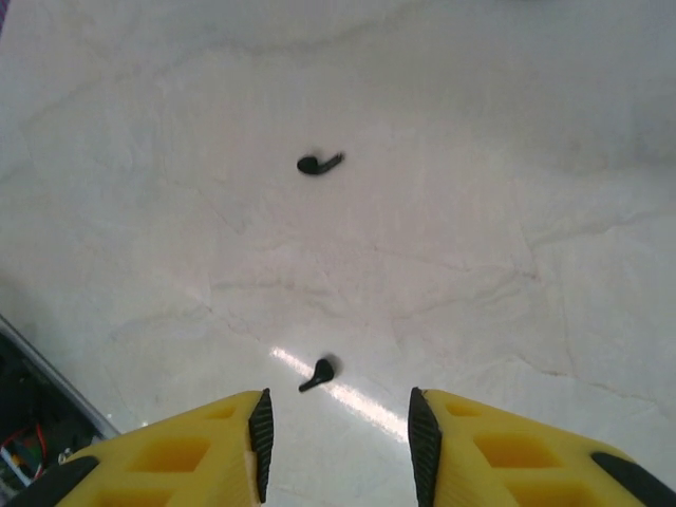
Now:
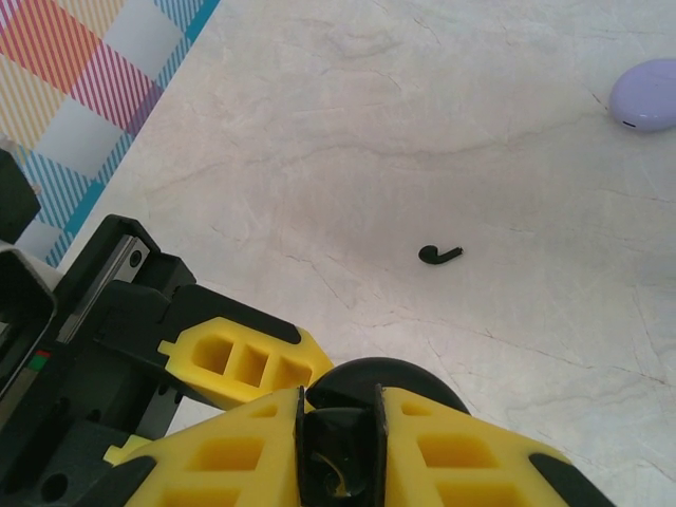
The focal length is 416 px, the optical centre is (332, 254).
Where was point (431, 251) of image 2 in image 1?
[311, 163]
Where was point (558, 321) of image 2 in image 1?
[438, 225]
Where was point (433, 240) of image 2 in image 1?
[314, 147]
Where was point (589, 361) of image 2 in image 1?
[468, 264]
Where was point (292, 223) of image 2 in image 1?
[173, 145]
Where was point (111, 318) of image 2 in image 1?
moved
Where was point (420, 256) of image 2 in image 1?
[302, 168]
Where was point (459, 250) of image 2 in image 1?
[340, 157]
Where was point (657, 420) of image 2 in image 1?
[527, 315]
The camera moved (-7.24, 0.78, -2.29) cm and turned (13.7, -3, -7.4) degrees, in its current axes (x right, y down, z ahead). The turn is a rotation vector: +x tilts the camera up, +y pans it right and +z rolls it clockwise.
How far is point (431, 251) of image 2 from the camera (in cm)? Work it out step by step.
Match in image 1: (311, 163)
Lens distortion: small
With the camera's turn undone = (311, 163) rotated by (-13.7, 3, 7.4) degrees = (338, 263)
Disparity in x = 338 - 431 = -93 px
Pixels from centre = 338 - 332 = 6 px
Depth = (focal length * move right - pixels from centre * move ahead) / disparity = (416 * (-7.24) - 6 * (-2.29)) / (-93) = (-3011.84 - (-13.74)) / (-93) = -2998.1 / (-93) = 32.2 cm
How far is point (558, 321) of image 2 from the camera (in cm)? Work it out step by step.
Match in image 1: (438, 225)
Lens distortion: small
With the camera's turn undone = (438, 225) rotated by (-13.7, 3, 7.4) degrees = (460, 341)
Disparity in x = 460 - 558 = -98 px
Pixels from centre = 460 - 332 = 128 px
Depth = (focal length * move right - pixels from centre * move ahead) / disparity = (416 * (-7.24) - 128 * (-2.29)) / (-98) = (-3011.84 - (-293.12)) / (-98) = -2718.72 / (-98) = 27.7 cm
